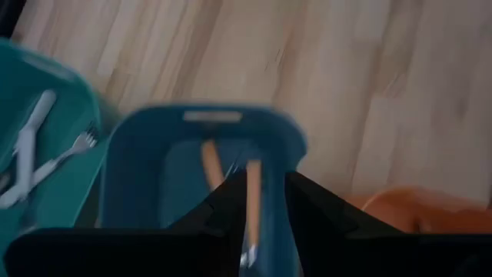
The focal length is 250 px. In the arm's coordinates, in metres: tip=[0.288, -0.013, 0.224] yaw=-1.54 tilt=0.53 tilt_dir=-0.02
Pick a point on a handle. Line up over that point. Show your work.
Handle: at (48, 96)
Where the gripper would land: (251, 186)
Gap right in the image ≈ -0.273 m
Gap up in the image ≈ 0.120 m
Image right, in the arm's axes = (cos(yaw), sin(yaw)) = (cos(-1.54), sin(-1.54)) = (0.031, -1.000)
Image up, in the arm's axes = (-sin(yaw), cos(yaw)) = (1.000, 0.031)
Move = gap right * image right + gap up * image up = -0.273 * (0.031, -1.000) + 0.120 * (1.000, 0.031) = (0.112, 0.277) m
Goal = tip + move = (0.288, -0.013) + (0.112, 0.277) = (0.400, 0.264) m
Length of the move = sqrt(0.112^2 + 0.277^2) = 0.299 m
Lined up to begin with (within 0.02 m)? 0.299 >= 0.02, so no
